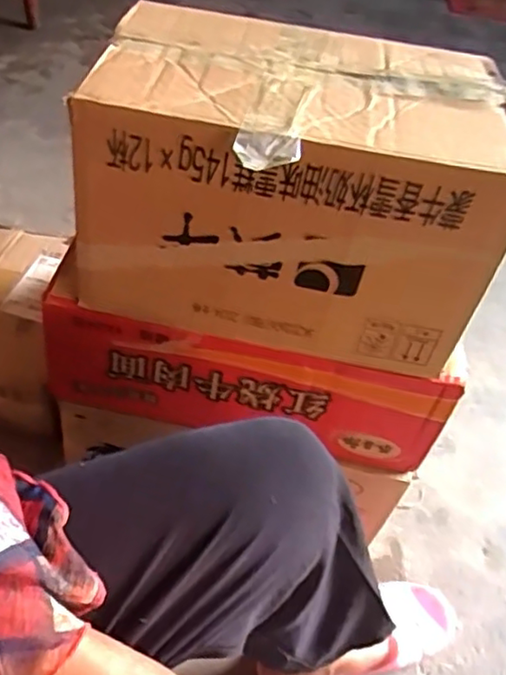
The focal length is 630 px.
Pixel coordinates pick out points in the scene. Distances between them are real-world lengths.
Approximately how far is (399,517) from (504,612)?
0.155 meters

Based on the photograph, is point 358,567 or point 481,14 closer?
point 358,567

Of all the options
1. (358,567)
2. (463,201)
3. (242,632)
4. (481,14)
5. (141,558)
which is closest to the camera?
(141,558)

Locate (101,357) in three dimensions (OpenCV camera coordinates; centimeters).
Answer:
(-14.9, 1.9, 61.2)

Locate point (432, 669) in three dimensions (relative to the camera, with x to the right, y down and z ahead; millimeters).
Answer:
(198, 371, 745)

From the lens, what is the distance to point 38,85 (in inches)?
60.24

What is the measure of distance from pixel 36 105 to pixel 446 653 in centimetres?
136.1

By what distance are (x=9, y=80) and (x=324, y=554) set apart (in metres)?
1.549

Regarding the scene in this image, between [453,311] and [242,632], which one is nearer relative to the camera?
[242,632]

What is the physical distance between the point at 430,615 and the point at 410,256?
475 mm

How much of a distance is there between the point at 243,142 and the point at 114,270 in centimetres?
17.6

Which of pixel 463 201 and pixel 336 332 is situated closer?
pixel 463 201

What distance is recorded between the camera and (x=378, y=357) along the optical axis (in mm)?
559

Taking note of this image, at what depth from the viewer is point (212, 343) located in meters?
0.573

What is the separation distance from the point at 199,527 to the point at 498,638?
1.966ft

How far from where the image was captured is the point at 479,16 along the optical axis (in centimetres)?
222.1

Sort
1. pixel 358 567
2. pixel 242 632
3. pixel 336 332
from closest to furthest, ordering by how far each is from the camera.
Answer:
pixel 242 632 < pixel 358 567 < pixel 336 332

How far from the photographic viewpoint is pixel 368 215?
467mm

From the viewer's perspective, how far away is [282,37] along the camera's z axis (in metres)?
0.573

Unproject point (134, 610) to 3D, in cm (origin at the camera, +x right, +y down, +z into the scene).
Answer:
(-6.1, 13.8, 32.0)

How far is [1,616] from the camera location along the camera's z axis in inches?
10.65

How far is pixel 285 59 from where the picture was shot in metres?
0.521

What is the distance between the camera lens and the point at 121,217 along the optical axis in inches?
19.63
